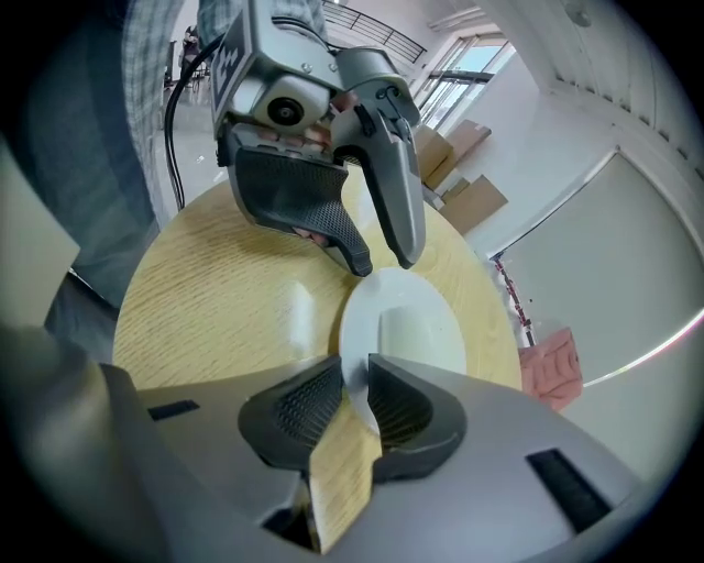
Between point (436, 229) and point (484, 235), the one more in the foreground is point (436, 229).
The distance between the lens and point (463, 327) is 0.7 ft.
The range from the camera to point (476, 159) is 5.6 ft.
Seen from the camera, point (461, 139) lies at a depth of 5.5 ft.
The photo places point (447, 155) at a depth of 6.1 ft.
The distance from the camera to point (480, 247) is 5.6 ft.
